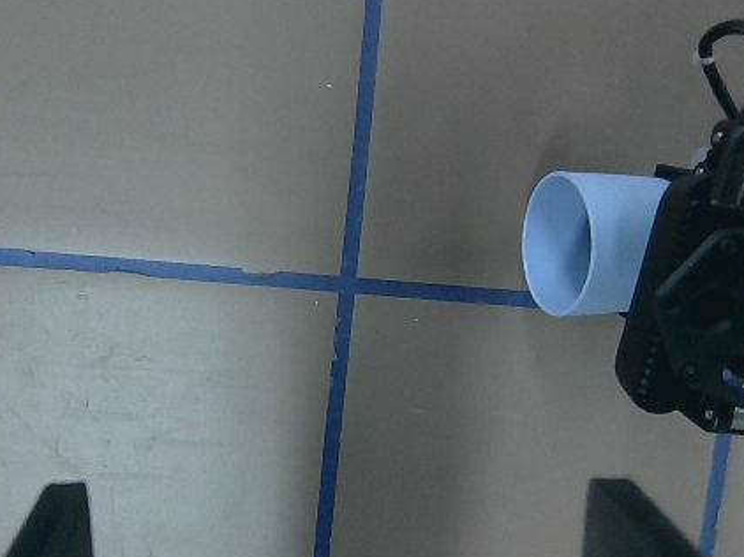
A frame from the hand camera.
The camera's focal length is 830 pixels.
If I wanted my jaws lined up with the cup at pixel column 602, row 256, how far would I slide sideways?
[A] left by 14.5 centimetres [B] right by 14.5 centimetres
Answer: [B]
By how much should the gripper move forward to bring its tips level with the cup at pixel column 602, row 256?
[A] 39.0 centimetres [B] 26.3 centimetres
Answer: [B]
